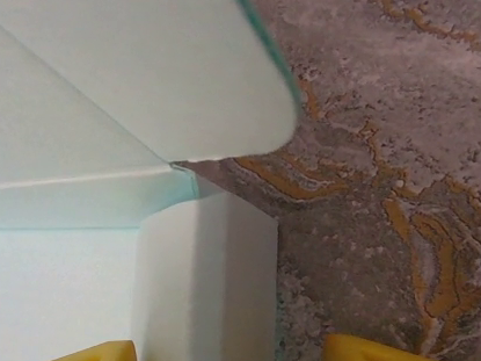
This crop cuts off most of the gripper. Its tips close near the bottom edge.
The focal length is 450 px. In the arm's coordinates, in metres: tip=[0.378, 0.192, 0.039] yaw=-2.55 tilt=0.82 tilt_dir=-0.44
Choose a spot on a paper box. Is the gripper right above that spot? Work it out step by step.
Paper box: pixel (46, 57)
Spot straight below the gripper: (230, 360)
Offset right in the picture ~ 0.004 m
Offset up in the picture ~ 0.042 m
Picture right, in the arm's axes = (cos(yaw), sin(yaw)) = (cos(-2.55), sin(-2.55)) = (-0.830, -0.558)
Picture up, in the arm's axes = (-sin(yaw), cos(yaw)) = (0.558, -0.830)
Move = offset right * picture right + offset up * picture up = 0.004 * (-0.830, -0.558) + 0.042 * (0.558, -0.830) = (0.020, -0.037) m
Target = tip + move = (0.378, 0.192) + (0.020, -0.037) = (0.398, 0.155) m
Distance to move = sqrt(0.020**2 + (-0.037)**2) = 0.042 m
Lined up (within 0.02 m)? 0.042 >= 0.02, so no
